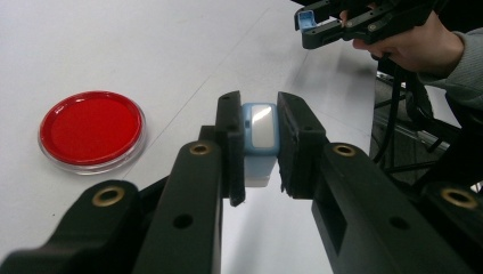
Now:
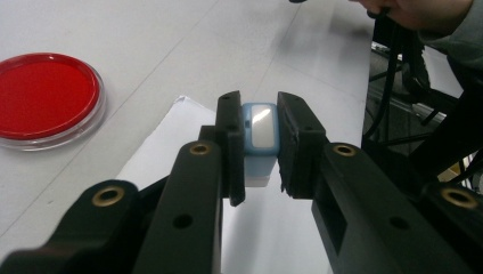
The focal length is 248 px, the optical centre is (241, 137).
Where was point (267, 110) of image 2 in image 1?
moved
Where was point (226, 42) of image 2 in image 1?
[246, 80]
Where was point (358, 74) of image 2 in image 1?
[363, 110]
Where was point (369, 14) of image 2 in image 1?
[373, 57]
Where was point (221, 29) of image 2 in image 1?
[242, 68]
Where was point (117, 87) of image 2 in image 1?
[155, 120]
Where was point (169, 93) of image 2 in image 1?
[198, 125]
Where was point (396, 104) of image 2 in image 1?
[401, 130]
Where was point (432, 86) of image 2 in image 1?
[435, 116]
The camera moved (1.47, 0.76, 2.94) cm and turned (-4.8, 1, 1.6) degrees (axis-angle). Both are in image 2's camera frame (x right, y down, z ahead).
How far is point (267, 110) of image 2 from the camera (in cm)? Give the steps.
Same point in image 1: it moved, so can't triangulate
Depth ≈ 10.8 cm
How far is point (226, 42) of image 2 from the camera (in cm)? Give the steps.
Same point in image 1: (246, 80)
Lens distortion: small
Corrected for the turn = (246, 80) rotated by (4.8, -1, -1.6) degrees = (240, 58)
Parallax in y = 58 - 42 = 16 px
Pixels from centre = 58 - 137 = -79 px
Depth = (focal length · move down - pixels from centre · move ahead) / parallax = (248 · 0.76 - (-79) · 2.94) / 16 = (188.48 - (-232.26)) / 16 = 420.74 / 16 = 26.3 cm
